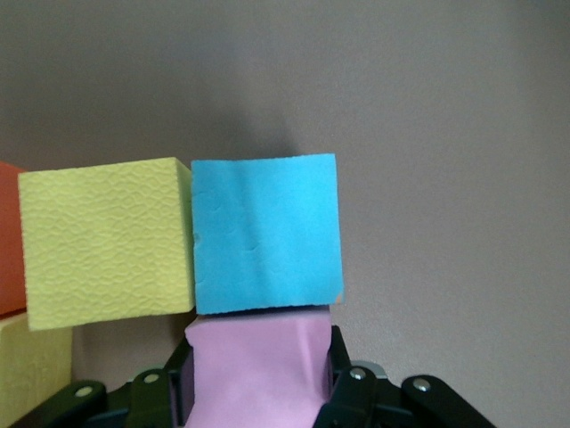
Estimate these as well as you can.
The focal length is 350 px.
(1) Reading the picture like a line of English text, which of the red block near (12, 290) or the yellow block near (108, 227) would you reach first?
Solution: the red block
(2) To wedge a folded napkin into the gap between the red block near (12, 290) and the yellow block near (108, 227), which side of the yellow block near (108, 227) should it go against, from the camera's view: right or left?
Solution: left
